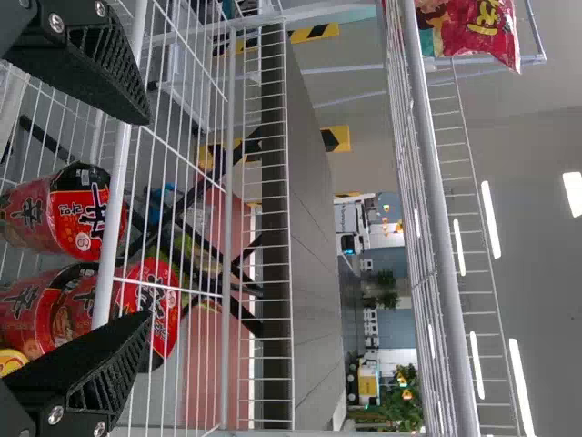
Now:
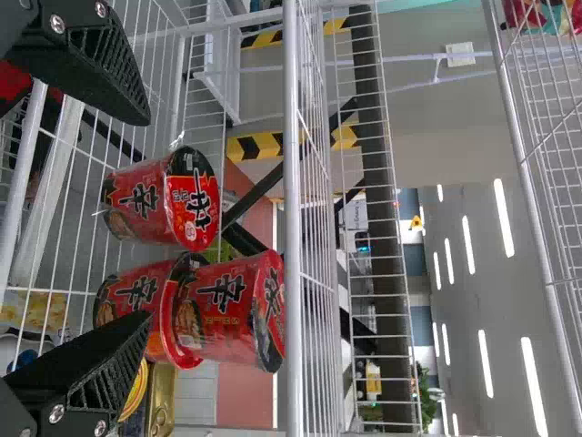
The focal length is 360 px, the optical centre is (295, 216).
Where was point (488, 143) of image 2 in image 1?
[475, 146]
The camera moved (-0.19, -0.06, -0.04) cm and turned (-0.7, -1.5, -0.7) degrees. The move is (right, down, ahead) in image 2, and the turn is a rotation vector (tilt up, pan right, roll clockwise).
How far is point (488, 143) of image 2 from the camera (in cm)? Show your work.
Same point in image 1: (475, 146)
Lens distortion: small
With the camera's turn undone = (475, 146) rotated by (0.7, 1.5, 0.7) degrees = (488, 143)
Parallax in x = 488 − 488 = 0 px, too small to triangulate
Depth by eye ≈ 170.1 cm
